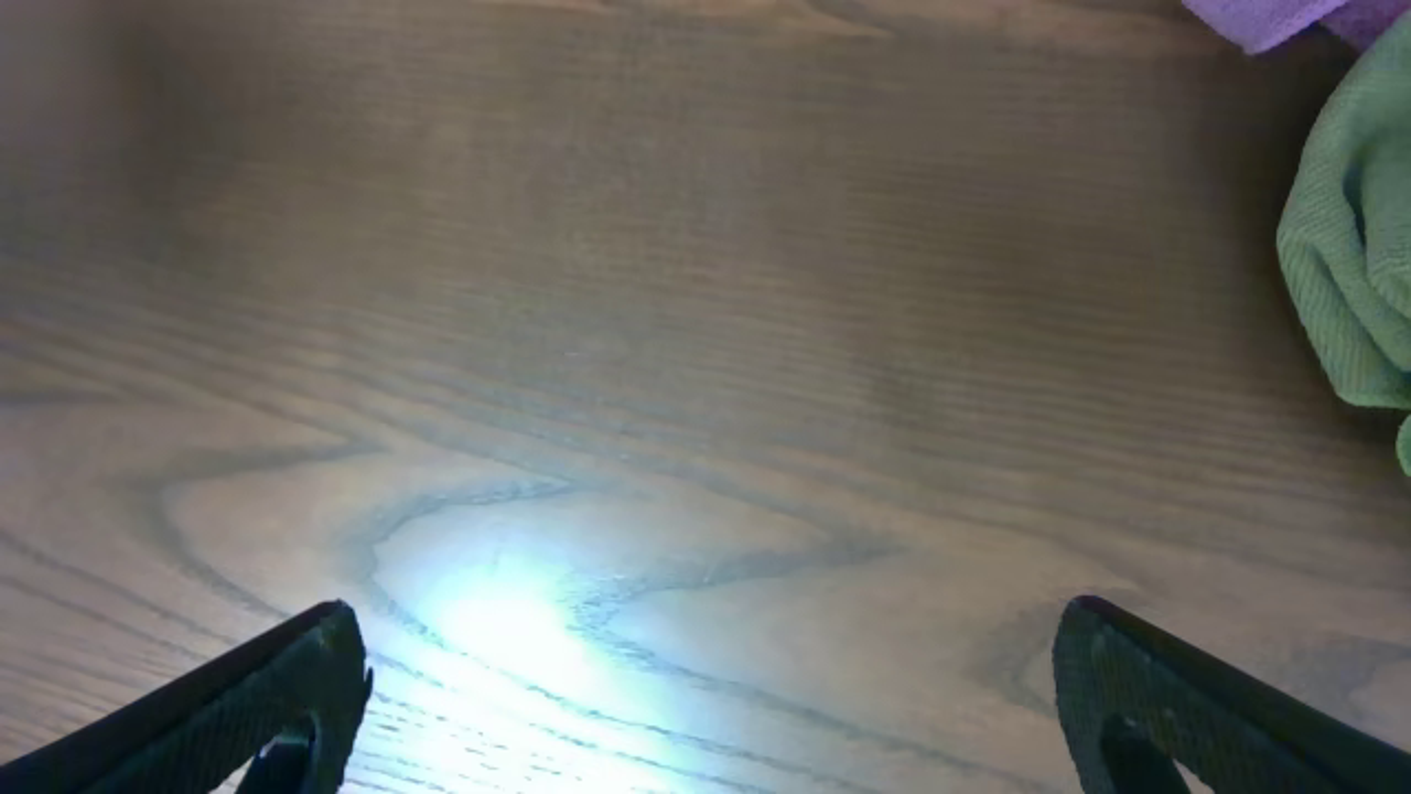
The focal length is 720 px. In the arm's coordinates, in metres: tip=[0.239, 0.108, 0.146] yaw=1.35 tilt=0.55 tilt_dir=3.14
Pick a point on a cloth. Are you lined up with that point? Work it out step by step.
Cloth: pixel (1345, 228)
Where the gripper would land: (761, 541)
Gap right in the picture ≈ 0.176 m
Gap up in the picture ≈ 0.096 m
Picture right, in the arm's axes = (cos(yaw), sin(yaw)) = (cos(1.35), sin(1.35)) = (0.219, 0.976)
Picture up, in the arm's axes = (-sin(yaw), cos(yaw)) = (-0.976, 0.219)
Move = gap right × picture right + gap up × picture up = 0.176 × (0.219, 0.976) + 0.096 × (-0.976, 0.219) = (-0.055, 0.193) m
Goal = tip + move = (0.239, 0.108) + (-0.055, 0.193) = (0.184, 0.301) m
Length of the move = √((-0.055)² + 0.193²) = 0.201 m
Lined up (within 0.02 m)? 0.201 ≥ 0.02, so no
